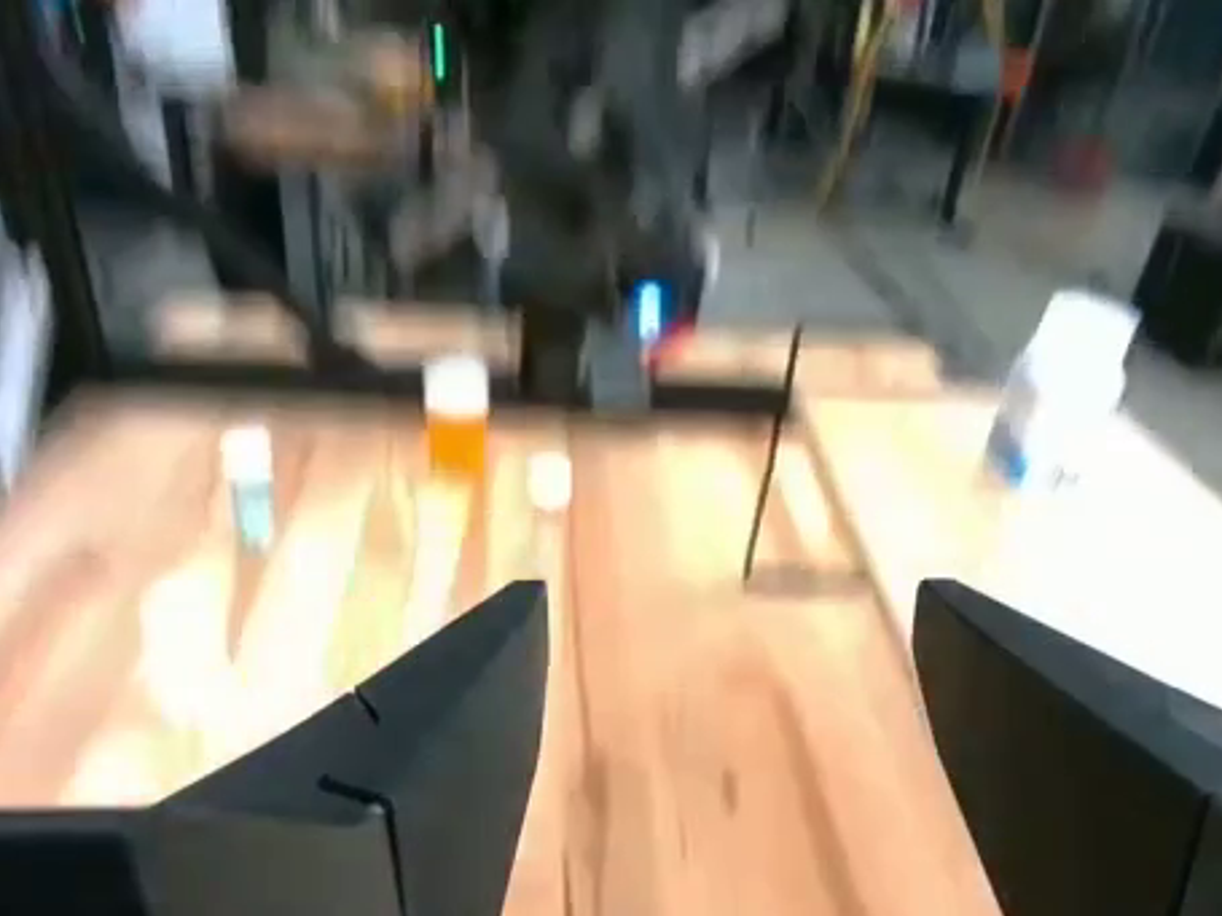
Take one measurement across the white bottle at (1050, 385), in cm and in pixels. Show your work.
True span: about 4.6 cm
Opposite edges: (1013, 367), (1109, 415)
Span in the image = sqrt((1109 - 1013)^2 + (415 - 367)^2) = 107 px
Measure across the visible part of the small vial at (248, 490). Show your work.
True span: about 7.2 cm
Opposite edges: (245, 427), (252, 548)
Span in the image = sqrt((252 - 245)^2 + (548 - 427)^2) = 121 px
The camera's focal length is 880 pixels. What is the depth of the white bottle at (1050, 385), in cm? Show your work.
Depth = focal length * true span / span in the image = 880 * 4.6 / 107 = 37.8 cm
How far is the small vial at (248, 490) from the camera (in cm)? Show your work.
Depth = focal length * true span / span in the image = 880 * 7.2 / 121 = 52.4 cm
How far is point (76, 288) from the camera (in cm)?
60.4
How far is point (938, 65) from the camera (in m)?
3.582
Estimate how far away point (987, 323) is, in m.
2.831
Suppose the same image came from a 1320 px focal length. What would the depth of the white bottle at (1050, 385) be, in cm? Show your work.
Depth = focal length * true span / span in the image = 1320 * 4.6 / 107 = 56.7 cm
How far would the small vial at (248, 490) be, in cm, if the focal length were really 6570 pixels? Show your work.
Depth = focal length * true span / span in the image = 6570 * 7.2 / 121 = 390.9 cm
